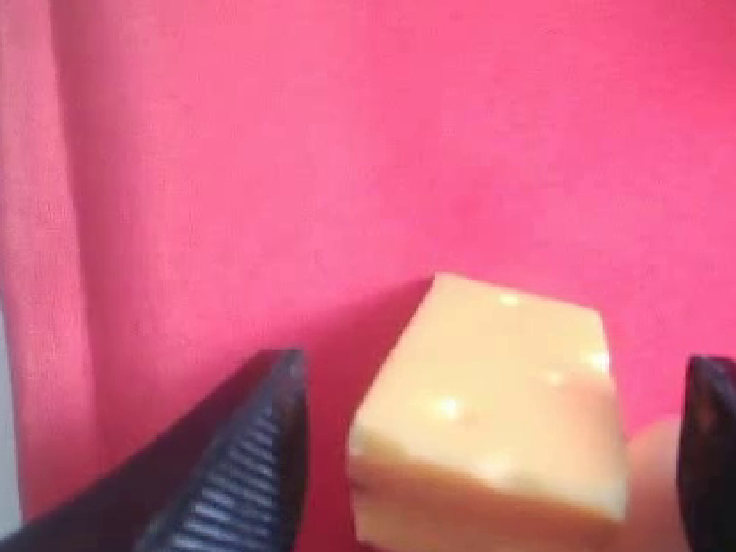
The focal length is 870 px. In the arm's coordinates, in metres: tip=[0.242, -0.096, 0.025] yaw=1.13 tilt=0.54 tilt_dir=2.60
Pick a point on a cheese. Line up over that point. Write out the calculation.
Cheese: pixel (490, 455)
Where the gripper would land: (508, 415)
Error right in the image ≈ -0.004 m
Error up in the image ≈ -0.004 m
Image right, in the arm's axes = (cos(yaw), sin(yaw)) = (cos(1.13), sin(1.13)) = (0.427, 0.904)
Image up, in the arm's axes = (-sin(yaw), cos(yaw)) = (-0.904, 0.427)
Move = error right × image right + error up × image up = -0.004 × (0.427, 0.904) + (-0.004) × (-0.904, 0.427) = (0.002, -0.005) m
Target = tip + move = (0.242, -0.096) + (0.002, -0.005) = (0.244, -0.101) m
Length of the move = √(0.002² + (-0.005)²) = 0.005 m
Lined up before the move (within 0.02 m)? 0.005 < 0.02, so yes
